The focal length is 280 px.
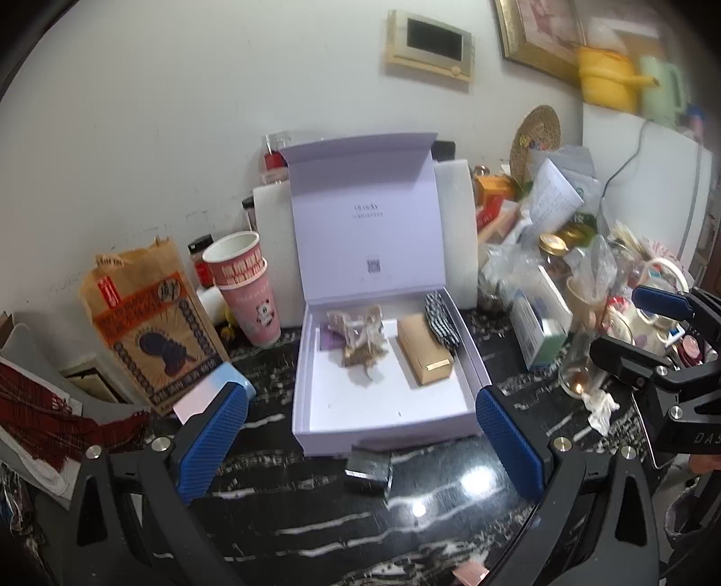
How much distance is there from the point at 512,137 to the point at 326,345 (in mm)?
770

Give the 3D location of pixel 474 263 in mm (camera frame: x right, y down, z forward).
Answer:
(185, -68, 414)

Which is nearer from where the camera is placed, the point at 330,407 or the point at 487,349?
the point at 330,407

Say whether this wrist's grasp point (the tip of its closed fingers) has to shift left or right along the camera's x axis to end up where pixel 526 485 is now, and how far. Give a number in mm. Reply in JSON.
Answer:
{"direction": "right", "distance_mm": 52}

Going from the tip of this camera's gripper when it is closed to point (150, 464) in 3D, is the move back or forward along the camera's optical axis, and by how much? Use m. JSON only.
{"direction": "back", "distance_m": 0.078}

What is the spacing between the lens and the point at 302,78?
420mm

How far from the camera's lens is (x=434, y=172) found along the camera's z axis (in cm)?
38.3

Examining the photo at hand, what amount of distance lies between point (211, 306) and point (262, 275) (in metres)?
0.173

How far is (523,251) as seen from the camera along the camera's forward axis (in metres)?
0.371

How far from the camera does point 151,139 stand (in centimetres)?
38.2

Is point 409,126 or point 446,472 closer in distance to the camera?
point 446,472

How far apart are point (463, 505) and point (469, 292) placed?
1.069 ft

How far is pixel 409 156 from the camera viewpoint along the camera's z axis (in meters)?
0.377

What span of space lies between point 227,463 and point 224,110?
0.623 metres

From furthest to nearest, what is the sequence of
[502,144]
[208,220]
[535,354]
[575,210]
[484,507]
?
[502,144]
[208,220]
[575,210]
[535,354]
[484,507]

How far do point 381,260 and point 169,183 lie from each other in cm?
49.0

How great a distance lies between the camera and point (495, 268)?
380 millimetres

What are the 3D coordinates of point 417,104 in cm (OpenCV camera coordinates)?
(13.6, -46.8, 51.3)

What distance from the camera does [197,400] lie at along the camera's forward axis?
0.323 m

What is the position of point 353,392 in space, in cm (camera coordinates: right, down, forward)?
(-0.8, 11.7, 35.7)

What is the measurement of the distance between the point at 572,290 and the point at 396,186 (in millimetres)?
345

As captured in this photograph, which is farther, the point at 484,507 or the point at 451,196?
the point at 451,196

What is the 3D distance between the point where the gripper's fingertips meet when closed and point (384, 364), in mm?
265

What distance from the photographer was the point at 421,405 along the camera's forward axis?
328 mm

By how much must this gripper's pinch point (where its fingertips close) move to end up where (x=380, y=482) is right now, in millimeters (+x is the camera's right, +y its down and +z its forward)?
(21, 141, 101)

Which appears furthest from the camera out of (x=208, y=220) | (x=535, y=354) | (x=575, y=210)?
(x=208, y=220)

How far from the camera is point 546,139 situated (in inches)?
19.11
